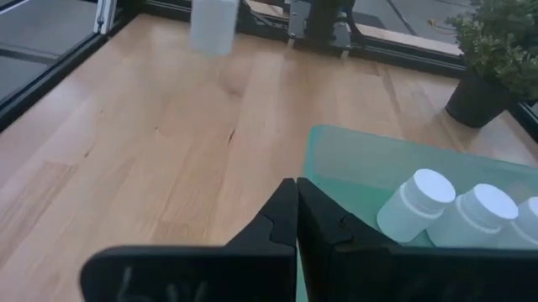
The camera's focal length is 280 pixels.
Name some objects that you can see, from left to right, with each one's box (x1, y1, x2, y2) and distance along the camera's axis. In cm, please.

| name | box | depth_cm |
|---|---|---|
| green translucent tray | [303, 125, 538, 230] | 30.1 |
| green potted plant | [446, 0, 538, 128] | 33.5 |

